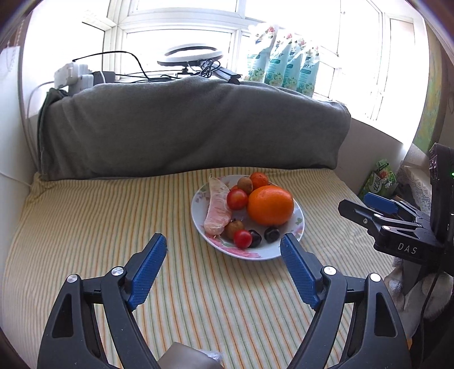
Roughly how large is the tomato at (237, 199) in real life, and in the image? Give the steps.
Real size ≈ 3.2 cm
Opposite edges: (237, 188), (237, 210)
Apparent size = 210 - 188 = 22 px
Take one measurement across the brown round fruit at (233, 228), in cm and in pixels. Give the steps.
Real size ≈ 2.9 cm
Opposite edges: (226, 236), (241, 221)
Apparent size = √((241 - 226)² + (236 - 221)²) = 21 px
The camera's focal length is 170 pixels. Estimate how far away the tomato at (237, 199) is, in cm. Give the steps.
Depth = focal length · real size / apparent size = 170 · 3.2 / 22 = 24.7 cm
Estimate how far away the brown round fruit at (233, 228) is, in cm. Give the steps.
Depth = focal length · real size / apparent size = 170 · 2.9 / 21 = 23.5 cm
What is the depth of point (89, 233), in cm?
21.4
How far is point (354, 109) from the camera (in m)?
1.221
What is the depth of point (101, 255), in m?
0.192
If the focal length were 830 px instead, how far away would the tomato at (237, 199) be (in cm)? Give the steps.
Depth = focal length · real size / apparent size = 830 · 3.2 / 22 = 120.7 cm
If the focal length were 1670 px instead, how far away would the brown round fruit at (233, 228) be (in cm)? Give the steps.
Depth = focal length · real size / apparent size = 1670 · 2.9 / 21 = 230.6 cm
